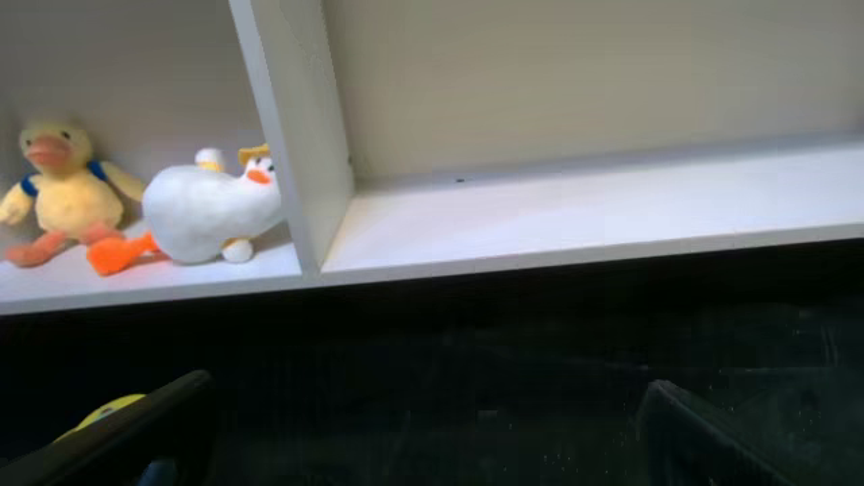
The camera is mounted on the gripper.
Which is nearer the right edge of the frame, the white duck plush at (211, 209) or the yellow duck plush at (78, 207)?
the white duck plush
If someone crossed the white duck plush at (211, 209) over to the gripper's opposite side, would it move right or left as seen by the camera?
right
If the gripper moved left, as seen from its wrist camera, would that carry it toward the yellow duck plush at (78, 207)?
yes
